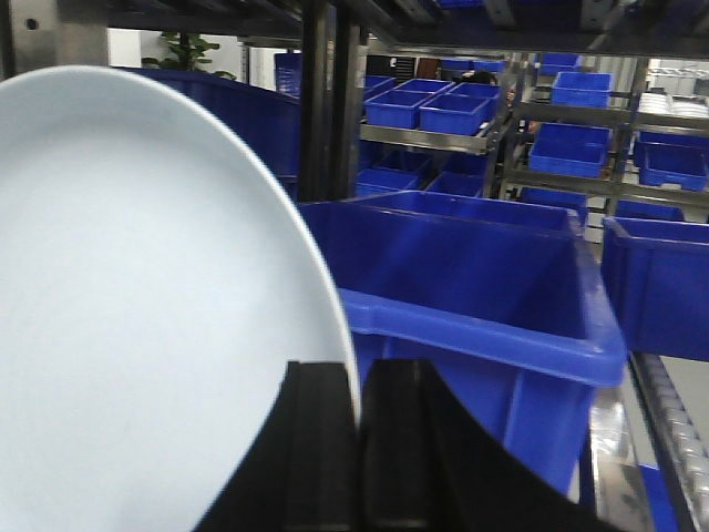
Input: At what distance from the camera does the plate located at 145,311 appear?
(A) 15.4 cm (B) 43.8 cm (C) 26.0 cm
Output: (A) 15.4 cm
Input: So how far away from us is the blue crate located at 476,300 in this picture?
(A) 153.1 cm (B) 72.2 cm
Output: (B) 72.2 cm
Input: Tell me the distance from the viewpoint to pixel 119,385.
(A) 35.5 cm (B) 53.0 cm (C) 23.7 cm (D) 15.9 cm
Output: (D) 15.9 cm
